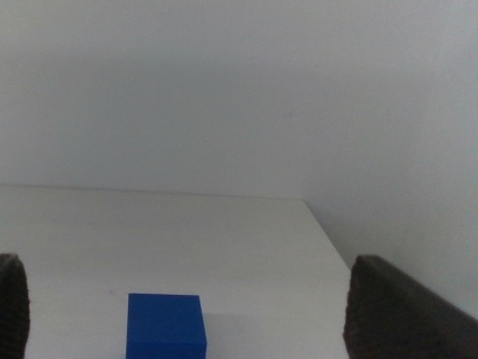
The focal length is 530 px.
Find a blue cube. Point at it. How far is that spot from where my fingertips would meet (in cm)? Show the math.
Where the fingertips would meet: at (192, 288), depth ≈ 11.9 cm
Blue cube: at (164, 316), depth ≈ 35.0 cm
Ahead = object depth − fingertip depth = 35.0 − 11.9 = 23.1 cm
Right of the fingertips ≈ -0.5 cm
Down from the fingertips ≈ 8.0 cm
Straight-line distance = √(ahead² + right² + down²) = √(23.1² + (-0.5)² + 8.0²) = 24.5 cm
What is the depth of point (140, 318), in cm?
34.7
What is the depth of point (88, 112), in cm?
64.5
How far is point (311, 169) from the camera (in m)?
0.68
